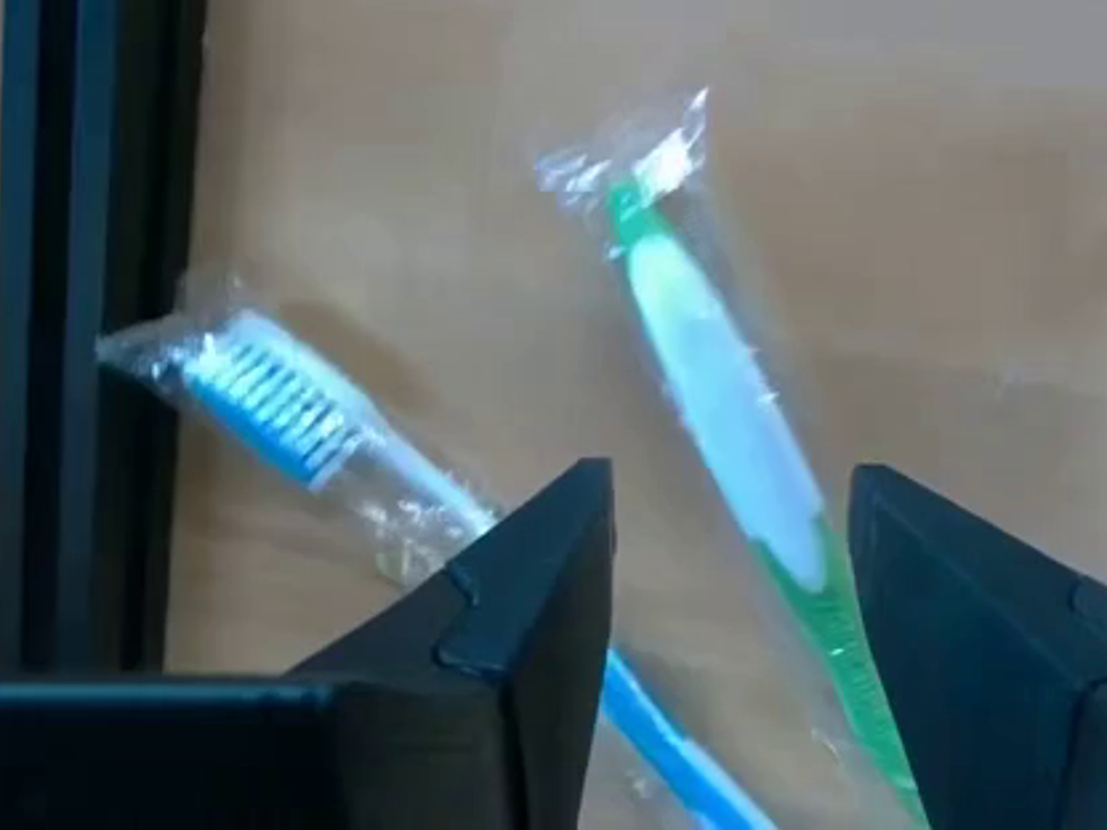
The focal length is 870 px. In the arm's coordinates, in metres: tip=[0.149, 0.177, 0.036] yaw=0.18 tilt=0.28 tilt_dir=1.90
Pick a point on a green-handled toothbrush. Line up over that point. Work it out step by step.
Green-handled toothbrush: at (714, 379)
Spot straight below the gripper: (717, 463)
Error right in the picture ≈ -0.002 m
Error up in the picture ≈ 0.014 m
Picture right, in the arm's axes = (cos(yaw), sin(yaw)) = (cos(0.18), sin(0.18)) = (0.984, 0.179)
Picture up, in the arm's axes = (-sin(yaw), cos(yaw)) = (-0.179, 0.984)
Move = error right · picture right + error up · picture up = -0.002 · (0.984, 0.179) + 0.014 · (-0.179, 0.984) = (-0.004, 0.013) m
New position = tip + move = (0.149, 0.177) + (-0.004, 0.013) = (0.145, 0.190) m
Distance to move = √((-0.004)² + 0.013²) = 0.014 m
Lined up to begin with (within 0.02 m)? 0.014 < 0.02, so yes
